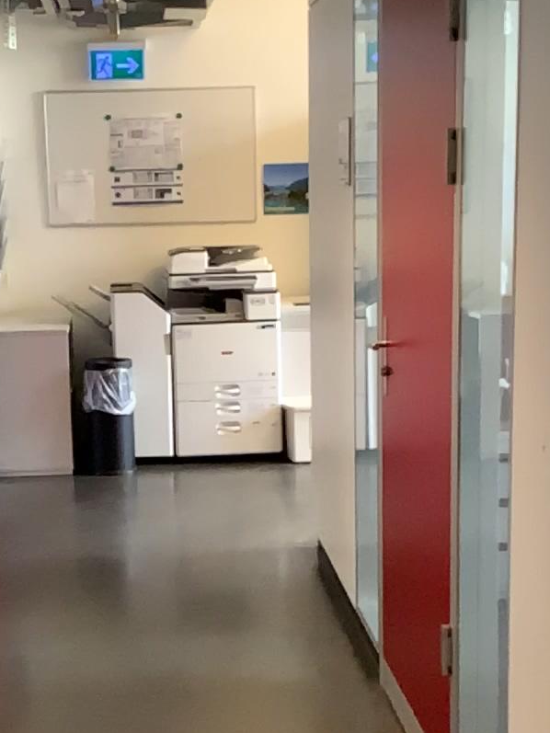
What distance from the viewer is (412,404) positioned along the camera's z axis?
3.77 meters

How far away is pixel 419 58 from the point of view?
3527mm

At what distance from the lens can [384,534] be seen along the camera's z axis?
403cm

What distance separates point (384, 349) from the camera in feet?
12.8

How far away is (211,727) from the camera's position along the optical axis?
4.07 metres
